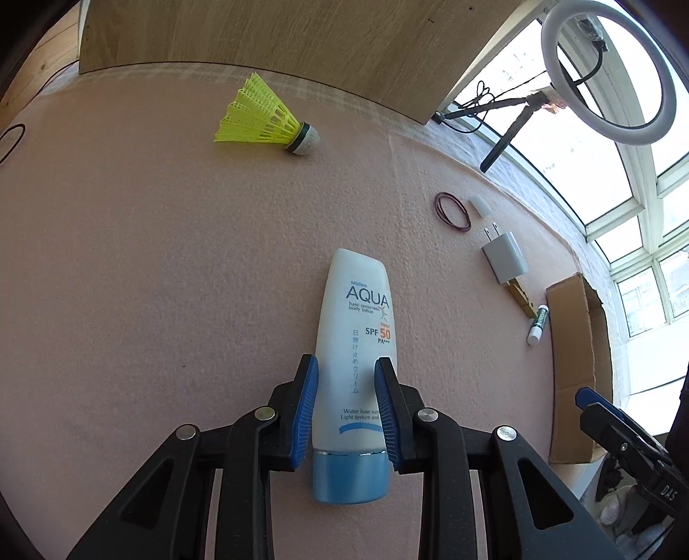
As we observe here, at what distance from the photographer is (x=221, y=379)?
0.399 ft

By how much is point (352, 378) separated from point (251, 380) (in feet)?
0.174

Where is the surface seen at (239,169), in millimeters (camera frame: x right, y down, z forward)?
(-78, -92, 169)

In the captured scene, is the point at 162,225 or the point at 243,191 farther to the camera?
the point at 243,191

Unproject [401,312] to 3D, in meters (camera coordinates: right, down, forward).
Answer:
(0.039, 0.013, 0.183)

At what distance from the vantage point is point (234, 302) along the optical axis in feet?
0.454

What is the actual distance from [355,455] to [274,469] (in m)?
0.055

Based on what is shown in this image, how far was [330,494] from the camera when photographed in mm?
100

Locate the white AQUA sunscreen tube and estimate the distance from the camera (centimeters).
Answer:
(355, 328), 13.6 centimeters

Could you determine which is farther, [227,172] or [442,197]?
[442,197]

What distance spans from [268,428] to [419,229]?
0.660 ft

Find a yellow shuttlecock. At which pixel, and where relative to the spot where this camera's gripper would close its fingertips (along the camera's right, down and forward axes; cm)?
(263, 119), offset (-5.8, -15.8, 2.0)

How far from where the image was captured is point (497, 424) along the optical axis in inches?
7.48

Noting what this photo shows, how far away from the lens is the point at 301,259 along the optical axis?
0.542 ft

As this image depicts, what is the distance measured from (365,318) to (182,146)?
189 millimetres

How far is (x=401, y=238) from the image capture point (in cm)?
20.9

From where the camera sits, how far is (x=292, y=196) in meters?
0.179

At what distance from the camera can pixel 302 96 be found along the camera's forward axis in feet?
0.778

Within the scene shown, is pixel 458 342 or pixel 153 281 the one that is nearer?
pixel 153 281
